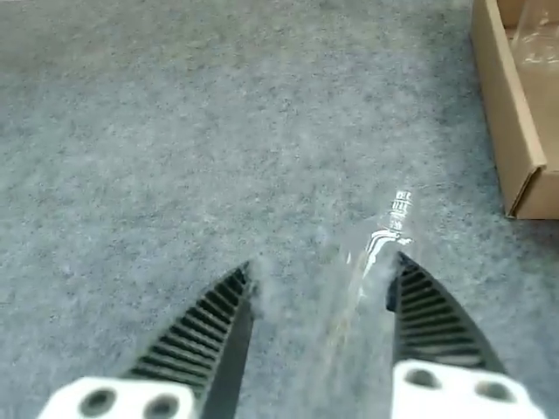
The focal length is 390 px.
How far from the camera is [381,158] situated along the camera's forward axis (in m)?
0.228

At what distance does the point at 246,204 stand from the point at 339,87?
0.105 metres

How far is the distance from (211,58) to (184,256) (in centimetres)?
17.1

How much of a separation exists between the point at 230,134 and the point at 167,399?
0.674 ft

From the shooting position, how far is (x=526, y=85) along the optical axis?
23.3 cm

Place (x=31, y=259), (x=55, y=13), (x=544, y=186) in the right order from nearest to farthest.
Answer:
(x=544, y=186) < (x=31, y=259) < (x=55, y=13)

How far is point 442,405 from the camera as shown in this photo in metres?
0.071

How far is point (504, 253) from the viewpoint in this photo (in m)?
0.186

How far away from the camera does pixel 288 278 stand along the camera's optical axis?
0.657 ft

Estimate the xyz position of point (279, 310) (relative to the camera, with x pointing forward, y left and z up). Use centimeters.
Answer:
(19.3, 0.0, -5.0)

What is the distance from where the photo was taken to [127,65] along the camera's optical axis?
32.9 cm

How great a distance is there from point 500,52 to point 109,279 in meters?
0.239

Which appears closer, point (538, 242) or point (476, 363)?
point (476, 363)

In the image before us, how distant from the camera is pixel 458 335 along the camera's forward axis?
9.2 centimetres

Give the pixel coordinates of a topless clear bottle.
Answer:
[367,263]

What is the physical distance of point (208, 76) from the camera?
0.984 feet

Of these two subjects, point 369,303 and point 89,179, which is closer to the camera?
point 369,303

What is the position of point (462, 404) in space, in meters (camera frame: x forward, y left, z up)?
(0.071, -0.033, -0.035)
